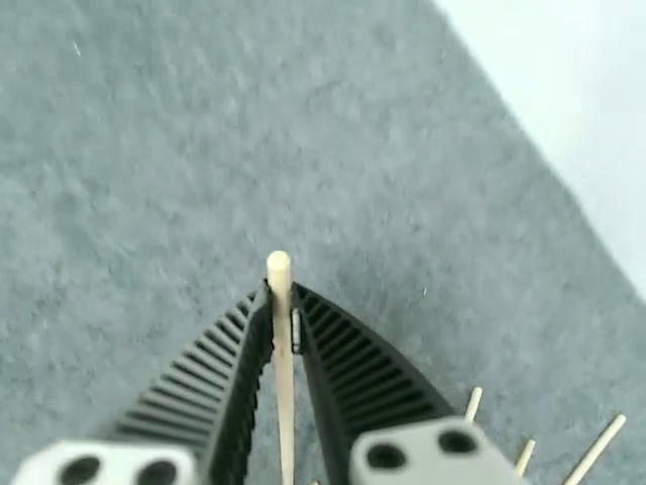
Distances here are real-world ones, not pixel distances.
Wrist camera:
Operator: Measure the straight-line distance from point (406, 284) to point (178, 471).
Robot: around 9.4 inches
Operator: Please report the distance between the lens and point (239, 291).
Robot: around 10.3 inches
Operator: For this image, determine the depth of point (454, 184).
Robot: around 12.6 inches
